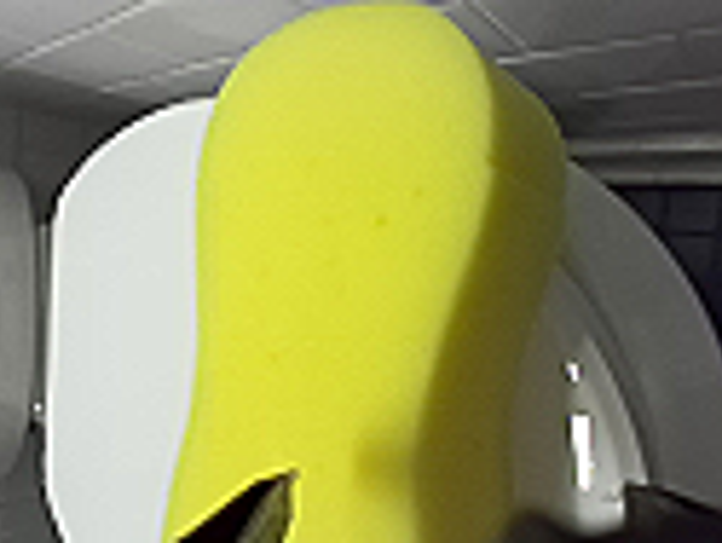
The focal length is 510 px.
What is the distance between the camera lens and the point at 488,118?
0.388ft

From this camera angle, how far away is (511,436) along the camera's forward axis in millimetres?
162

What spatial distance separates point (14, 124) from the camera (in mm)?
614

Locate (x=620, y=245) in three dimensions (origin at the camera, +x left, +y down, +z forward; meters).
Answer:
(-0.100, -0.010, 0.191)

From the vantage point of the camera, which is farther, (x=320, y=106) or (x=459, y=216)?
(x=320, y=106)

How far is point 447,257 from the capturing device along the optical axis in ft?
0.400

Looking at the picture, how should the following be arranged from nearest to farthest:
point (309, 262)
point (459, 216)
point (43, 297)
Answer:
point (459, 216), point (309, 262), point (43, 297)

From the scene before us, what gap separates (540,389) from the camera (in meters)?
0.165

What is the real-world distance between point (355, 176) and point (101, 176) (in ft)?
0.983

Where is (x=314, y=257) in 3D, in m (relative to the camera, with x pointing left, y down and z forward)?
(0.013, -0.004, 0.146)

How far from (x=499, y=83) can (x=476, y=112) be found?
0.012m

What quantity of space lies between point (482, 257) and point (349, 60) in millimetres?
68

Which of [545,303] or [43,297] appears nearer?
[545,303]

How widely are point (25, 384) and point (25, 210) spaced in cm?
17.0

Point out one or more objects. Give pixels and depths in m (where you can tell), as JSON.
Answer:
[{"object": "lid", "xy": [112, 361]}, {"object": "sponge", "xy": [361, 291], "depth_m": 0.136}]

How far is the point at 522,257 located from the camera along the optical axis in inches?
5.43

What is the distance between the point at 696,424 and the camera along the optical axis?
6.82 inches

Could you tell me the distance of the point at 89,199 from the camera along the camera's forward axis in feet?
1.240
